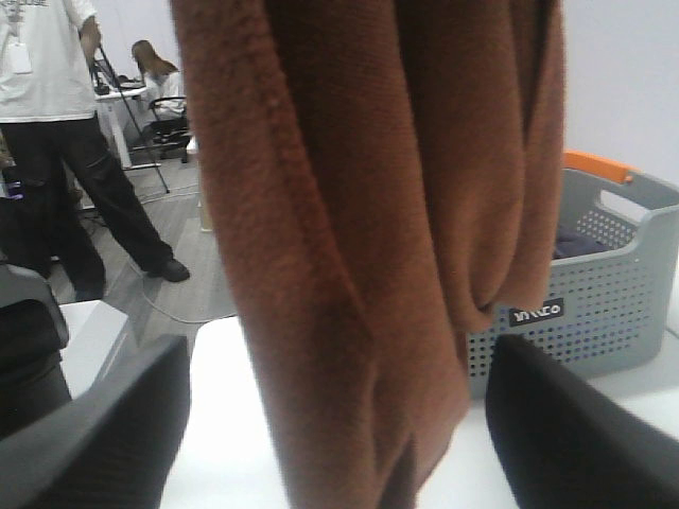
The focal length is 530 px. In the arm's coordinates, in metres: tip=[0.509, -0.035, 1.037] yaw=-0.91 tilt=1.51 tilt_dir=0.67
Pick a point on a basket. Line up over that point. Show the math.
Basket: at (595, 276)
Spot straight below the gripper: below the image
Error right in the image ≈ 0.216 m
Error up in the image ≈ 0.327 m
Image right, in the arm's axes = (cos(yaw), sin(yaw)) = (cos(-0.91), sin(-0.91)) = (0.614, -0.790)
Image up, in the arm's axes = (-sin(yaw), cos(yaw)) = (0.790, 0.614)
Move = error right · image right + error up · image up = 0.216 · (0.614, -0.790) + 0.327 · (0.790, 0.614) = (0.391, 0.030) m
New position = tip + move = (0.509, -0.035) + (0.391, 0.030) = (0.900, -0.005) m
Length of the move = √(0.391² + 0.030²) = 0.392 m
Lined up to begin with (within 0.02 m)? 0.392 ≥ 0.02, so no
